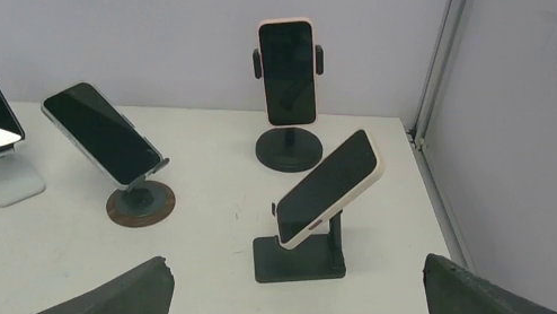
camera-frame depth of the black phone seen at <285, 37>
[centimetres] About 56.6 centimetres from the camera.
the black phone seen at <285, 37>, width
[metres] Looks like 0.069 metres.
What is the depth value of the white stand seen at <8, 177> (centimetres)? Somewhere near 64.4 centimetres.
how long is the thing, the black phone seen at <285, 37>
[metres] Roughly 0.145 metres at its longest.
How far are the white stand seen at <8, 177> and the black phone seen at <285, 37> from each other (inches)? About 17.9 inches.
